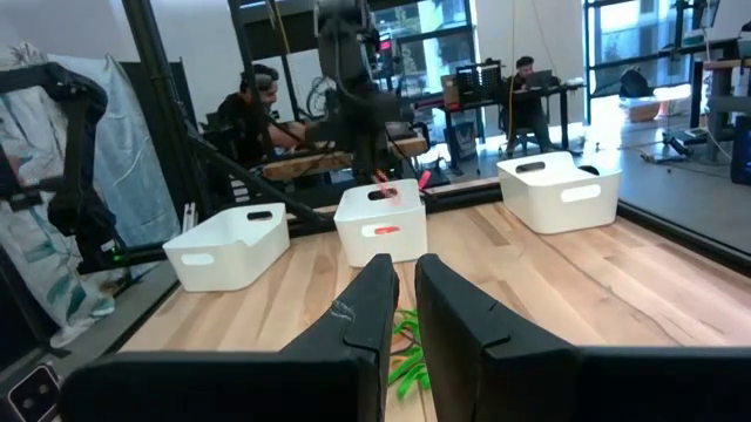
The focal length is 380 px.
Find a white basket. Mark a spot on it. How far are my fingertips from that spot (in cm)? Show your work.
Where the fingertips would meet: pixel (411, 276), depth ≈ 10.9 cm
White basket: pixel (223, 253), depth ≈ 56.8 cm
Forward = object depth − fingertip depth = 56.8 − 10.9 = 45.9 cm
Right of the fingertips ≈ -23.5 cm
Down from the fingertips ≈ 4.4 cm
Distance = √(forward² + right² + down²) = √(45.9² + (-23.5)² + 4.4²) = 51.8 cm
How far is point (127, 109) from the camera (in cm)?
244.0
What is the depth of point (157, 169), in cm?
269.7
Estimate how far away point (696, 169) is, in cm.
288.6
